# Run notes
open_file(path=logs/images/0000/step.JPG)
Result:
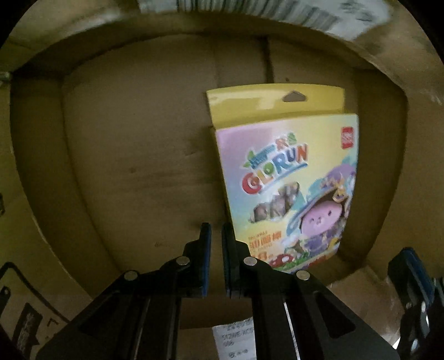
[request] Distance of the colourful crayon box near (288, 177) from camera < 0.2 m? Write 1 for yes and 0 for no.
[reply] 1
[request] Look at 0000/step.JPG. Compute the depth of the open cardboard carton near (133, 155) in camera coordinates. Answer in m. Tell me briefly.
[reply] About 0.109 m.
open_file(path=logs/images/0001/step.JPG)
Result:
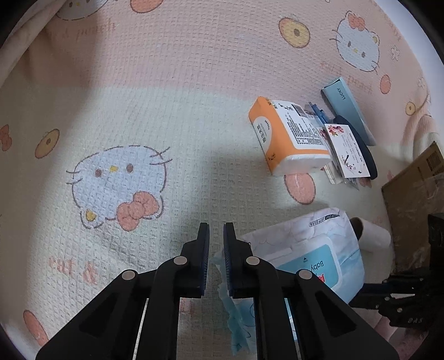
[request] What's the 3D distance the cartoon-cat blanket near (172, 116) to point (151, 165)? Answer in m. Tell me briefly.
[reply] Approximately 0.082 m.
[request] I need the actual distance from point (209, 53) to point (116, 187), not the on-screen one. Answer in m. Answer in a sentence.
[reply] It comes to 0.237 m.
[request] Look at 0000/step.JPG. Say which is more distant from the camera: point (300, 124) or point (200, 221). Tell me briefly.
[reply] Looks like point (200, 221).
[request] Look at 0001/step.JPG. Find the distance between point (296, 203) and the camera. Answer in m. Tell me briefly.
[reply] Looks like 0.190 m.
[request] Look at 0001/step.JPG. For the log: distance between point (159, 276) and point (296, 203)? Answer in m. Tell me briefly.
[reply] Somewhere around 0.172 m.
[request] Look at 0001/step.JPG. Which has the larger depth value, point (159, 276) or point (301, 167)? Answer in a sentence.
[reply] Point (301, 167) is further.
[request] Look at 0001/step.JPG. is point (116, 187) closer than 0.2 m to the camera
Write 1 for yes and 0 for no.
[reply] 1
